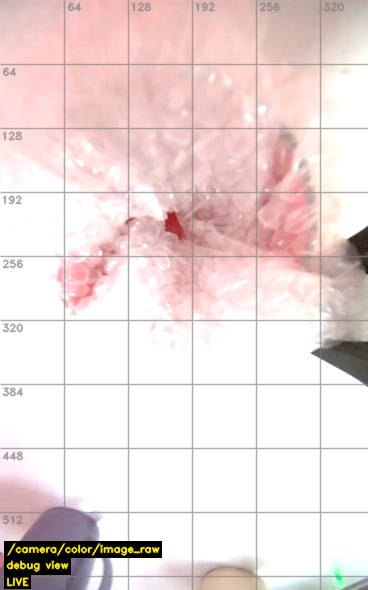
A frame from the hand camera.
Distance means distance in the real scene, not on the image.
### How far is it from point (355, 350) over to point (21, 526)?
40.8 centimetres

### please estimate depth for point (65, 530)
22.5 centimetres

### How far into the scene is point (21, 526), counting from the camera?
25.9 centimetres

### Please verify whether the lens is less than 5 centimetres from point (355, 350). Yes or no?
no

